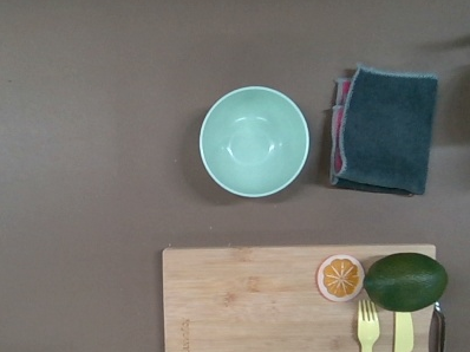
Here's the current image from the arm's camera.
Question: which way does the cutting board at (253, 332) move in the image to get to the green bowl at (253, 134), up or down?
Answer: Up

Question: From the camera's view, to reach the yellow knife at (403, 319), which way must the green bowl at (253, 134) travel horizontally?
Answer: Right

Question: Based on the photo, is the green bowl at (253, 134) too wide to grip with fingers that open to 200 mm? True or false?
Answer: False

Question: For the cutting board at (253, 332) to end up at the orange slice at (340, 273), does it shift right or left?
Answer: Right

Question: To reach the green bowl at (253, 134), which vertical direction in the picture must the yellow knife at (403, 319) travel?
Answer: Up

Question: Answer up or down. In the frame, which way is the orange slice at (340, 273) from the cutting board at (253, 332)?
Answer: Up

